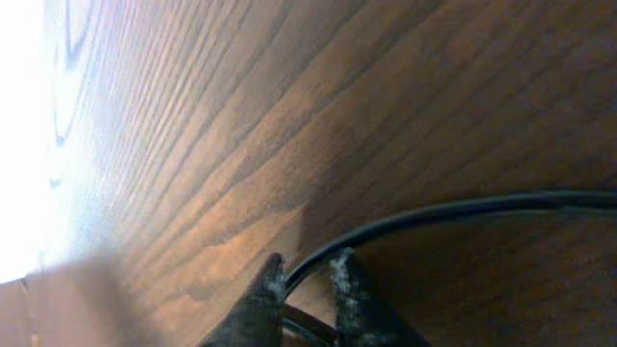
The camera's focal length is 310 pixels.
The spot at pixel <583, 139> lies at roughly 6 cm from the camera.
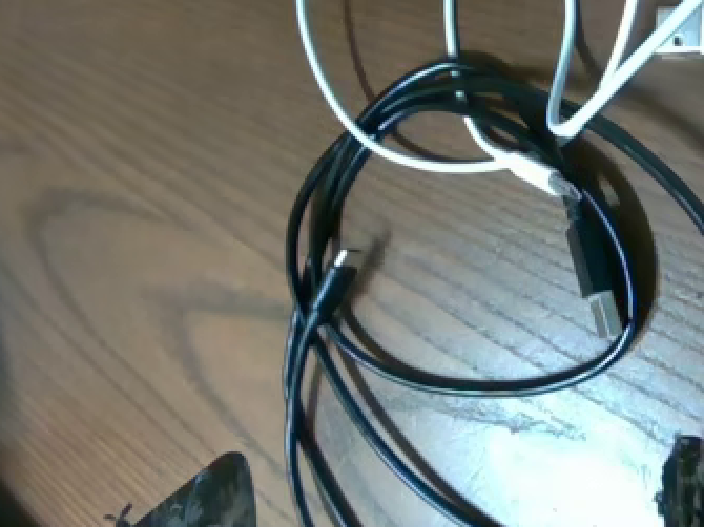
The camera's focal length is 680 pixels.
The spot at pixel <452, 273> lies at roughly 22 cm from the camera.
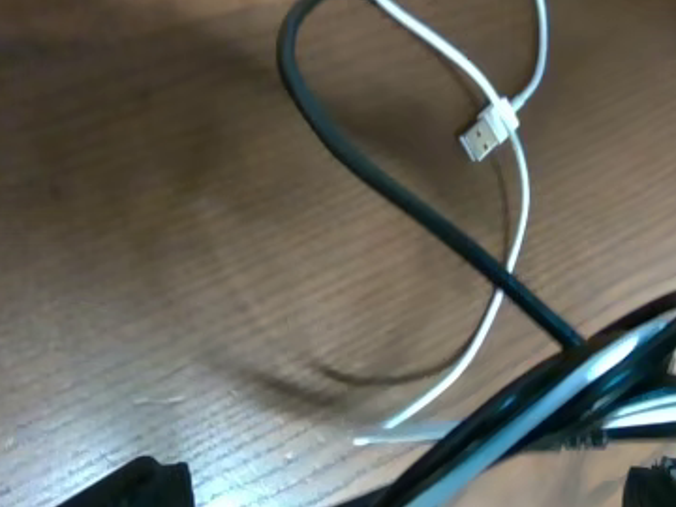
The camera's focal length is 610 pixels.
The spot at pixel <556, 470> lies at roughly 25 cm from the camera.
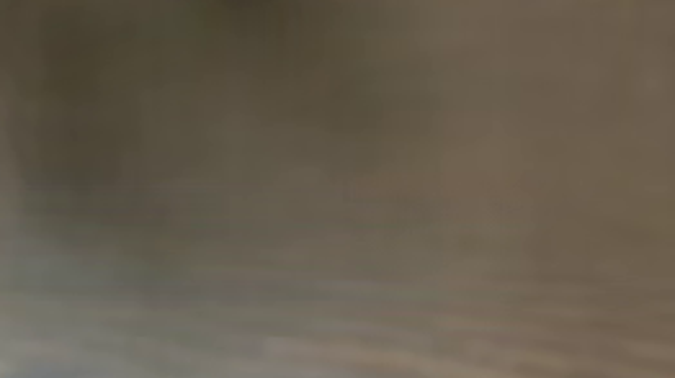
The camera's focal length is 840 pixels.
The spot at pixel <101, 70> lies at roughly 31 cm from the camera.
